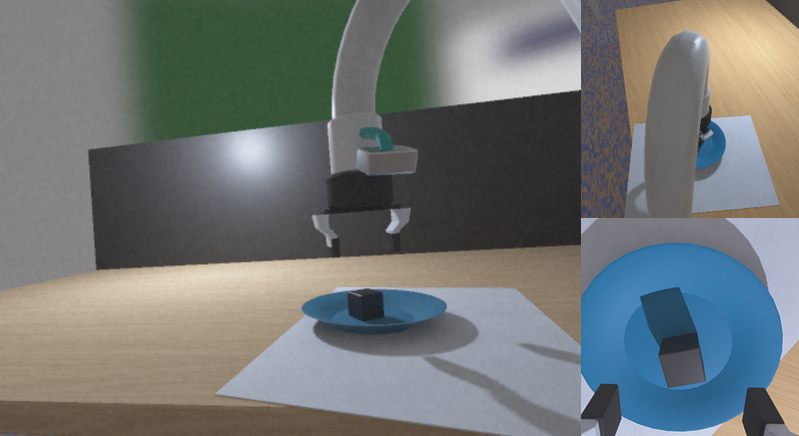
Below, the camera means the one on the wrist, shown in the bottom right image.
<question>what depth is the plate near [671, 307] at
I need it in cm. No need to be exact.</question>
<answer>18 cm</answer>
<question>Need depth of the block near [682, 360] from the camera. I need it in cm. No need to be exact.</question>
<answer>16 cm</answer>
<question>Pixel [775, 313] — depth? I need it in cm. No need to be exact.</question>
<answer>17 cm</answer>
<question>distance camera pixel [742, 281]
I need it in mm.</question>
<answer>160 mm</answer>
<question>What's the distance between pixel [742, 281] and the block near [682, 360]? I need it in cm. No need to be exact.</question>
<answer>8 cm</answer>
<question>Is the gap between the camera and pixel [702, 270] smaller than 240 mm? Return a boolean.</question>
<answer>True</answer>
